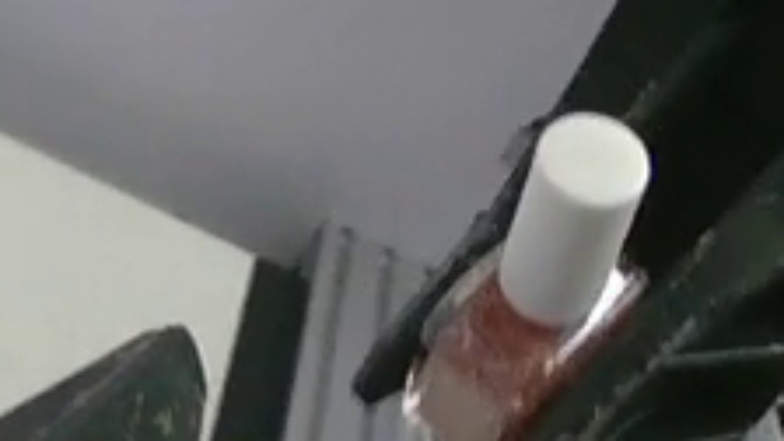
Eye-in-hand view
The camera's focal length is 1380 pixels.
1. A horizontal line sweeps down the photo from the top edge. Which of the white cylindrical cap at (586, 166) or the bottle at (547, 288) does it touch first?
the white cylindrical cap
2. If the robot kept only the right half of the image, would the bottle at (547, 288) still be visible?
yes
3. Suppose the white cylindrical cap at (586, 166) and a cup placed at the exact middle of the image trade positions. Which way does the cup travel, left or right?
right
